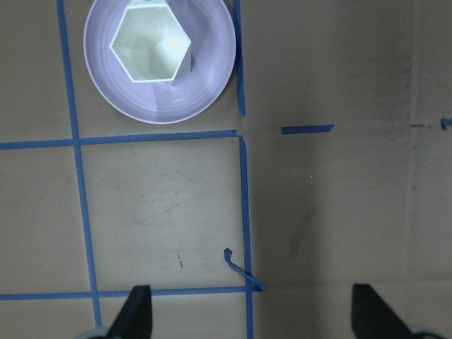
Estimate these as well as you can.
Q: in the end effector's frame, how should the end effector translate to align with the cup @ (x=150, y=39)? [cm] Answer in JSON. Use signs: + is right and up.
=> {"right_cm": -11.3, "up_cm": 19.8}
